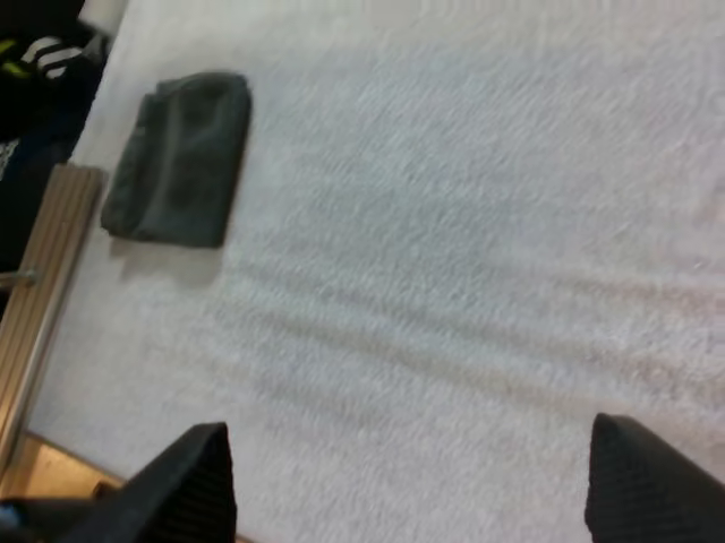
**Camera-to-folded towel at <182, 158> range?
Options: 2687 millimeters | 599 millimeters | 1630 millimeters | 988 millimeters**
599 millimeters

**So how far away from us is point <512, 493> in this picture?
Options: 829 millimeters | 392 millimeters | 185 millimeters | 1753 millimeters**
392 millimeters

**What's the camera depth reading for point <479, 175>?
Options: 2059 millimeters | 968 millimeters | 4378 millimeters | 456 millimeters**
456 millimeters

